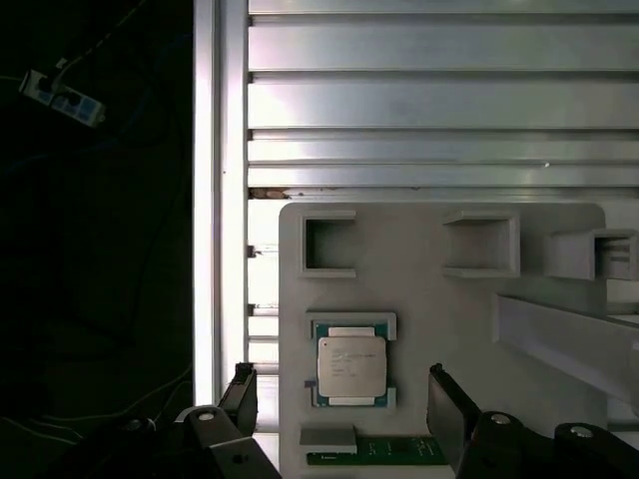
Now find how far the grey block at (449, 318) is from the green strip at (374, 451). They're about 10 cm apart.
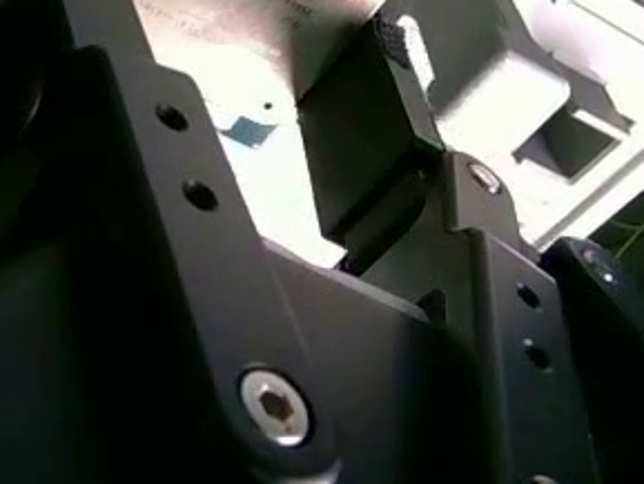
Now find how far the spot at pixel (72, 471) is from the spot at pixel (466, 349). They're about 5 cm apart.
